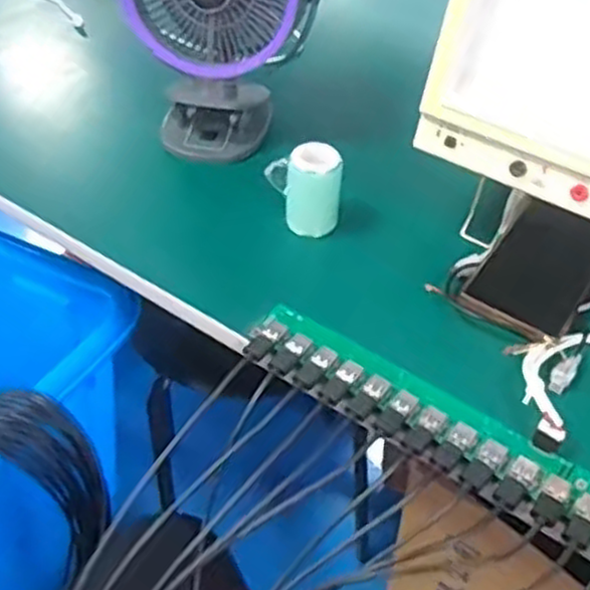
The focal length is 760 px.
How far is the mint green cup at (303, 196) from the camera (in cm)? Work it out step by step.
Opposite edges: (307, 142), (307, 238)
Physical size ~ 7.5 cm
Size in pixels = 238 - 142 = 96 px
Depth = focal length * physical size / size in pixels = 760 * 7.5 / 96 = 59.4 cm
